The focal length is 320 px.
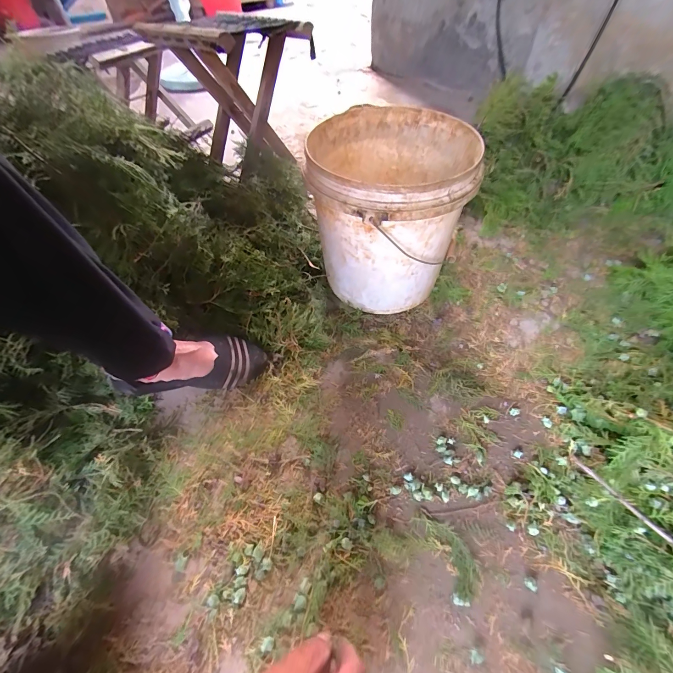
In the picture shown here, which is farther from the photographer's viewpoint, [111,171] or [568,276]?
[568,276]

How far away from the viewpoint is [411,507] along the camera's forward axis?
1.314 ft

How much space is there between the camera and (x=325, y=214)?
46.8 centimetres

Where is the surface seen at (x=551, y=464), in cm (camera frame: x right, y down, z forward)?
(28.4, 16.7, 41.4)

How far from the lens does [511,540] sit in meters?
0.373

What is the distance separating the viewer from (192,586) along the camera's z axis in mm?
370

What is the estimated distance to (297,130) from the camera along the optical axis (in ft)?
3.780

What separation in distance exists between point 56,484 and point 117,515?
9.3 centimetres

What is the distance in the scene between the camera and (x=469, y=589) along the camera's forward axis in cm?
34.4

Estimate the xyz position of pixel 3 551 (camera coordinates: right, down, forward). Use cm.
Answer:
(-38.1, 24.6, 38.1)

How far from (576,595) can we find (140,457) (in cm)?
54.8

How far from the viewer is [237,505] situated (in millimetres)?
415

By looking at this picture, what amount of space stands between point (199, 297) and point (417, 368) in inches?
14.87

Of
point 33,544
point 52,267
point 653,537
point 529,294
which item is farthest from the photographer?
point 529,294

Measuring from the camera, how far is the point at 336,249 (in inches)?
20.23

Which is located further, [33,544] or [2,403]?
[2,403]

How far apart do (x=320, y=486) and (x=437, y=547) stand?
153 mm

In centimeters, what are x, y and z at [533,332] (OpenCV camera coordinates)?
(34.8, -0.9, 54.9)

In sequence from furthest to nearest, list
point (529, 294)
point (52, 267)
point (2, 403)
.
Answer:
1. point (529, 294)
2. point (2, 403)
3. point (52, 267)

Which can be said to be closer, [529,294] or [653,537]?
[653,537]

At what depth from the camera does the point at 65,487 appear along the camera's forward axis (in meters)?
0.423

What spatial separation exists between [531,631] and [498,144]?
1.017 metres

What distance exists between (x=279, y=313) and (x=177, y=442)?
247 mm
